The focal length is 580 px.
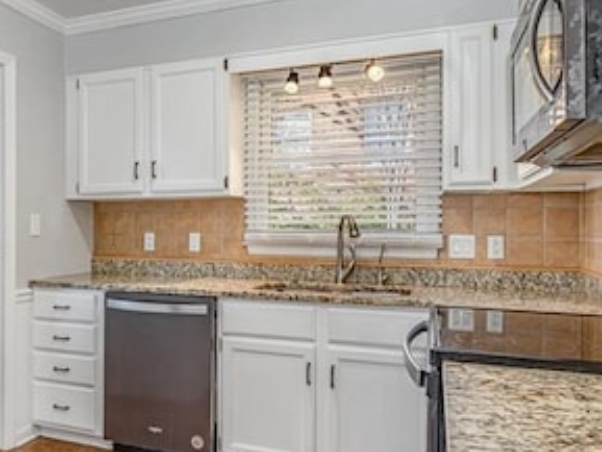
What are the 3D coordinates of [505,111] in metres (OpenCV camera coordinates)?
(0.84, -0.49, 2.62)

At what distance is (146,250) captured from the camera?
11.2 feet

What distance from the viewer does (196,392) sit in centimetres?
264

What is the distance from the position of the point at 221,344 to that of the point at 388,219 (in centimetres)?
106

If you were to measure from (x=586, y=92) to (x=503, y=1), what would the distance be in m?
1.82

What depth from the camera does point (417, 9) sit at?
2.80m

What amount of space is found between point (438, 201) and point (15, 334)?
2253 millimetres

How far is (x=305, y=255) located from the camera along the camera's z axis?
3.13m

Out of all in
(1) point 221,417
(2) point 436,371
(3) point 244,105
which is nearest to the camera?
(2) point 436,371

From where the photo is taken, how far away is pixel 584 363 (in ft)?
4.26

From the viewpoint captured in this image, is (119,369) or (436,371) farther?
(119,369)

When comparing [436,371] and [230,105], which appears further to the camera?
[230,105]

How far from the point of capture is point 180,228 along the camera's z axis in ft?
11.0

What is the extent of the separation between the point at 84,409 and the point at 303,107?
1.97m

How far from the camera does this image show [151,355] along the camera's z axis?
2.68 meters

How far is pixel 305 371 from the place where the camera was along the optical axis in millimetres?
2580

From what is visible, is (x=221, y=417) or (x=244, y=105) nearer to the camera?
(x=221, y=417)

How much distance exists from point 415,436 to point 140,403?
126 centimetres

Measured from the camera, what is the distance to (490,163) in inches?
105

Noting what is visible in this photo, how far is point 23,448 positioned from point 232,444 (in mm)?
1126

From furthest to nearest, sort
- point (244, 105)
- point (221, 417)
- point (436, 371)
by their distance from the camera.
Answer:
point (244, 105) → point (221, 417) → point (436, 371)

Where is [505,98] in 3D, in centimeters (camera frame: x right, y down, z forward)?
(83, -54, 261)

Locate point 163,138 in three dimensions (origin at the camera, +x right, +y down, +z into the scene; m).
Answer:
(-0.76, -0.48, 3.05)
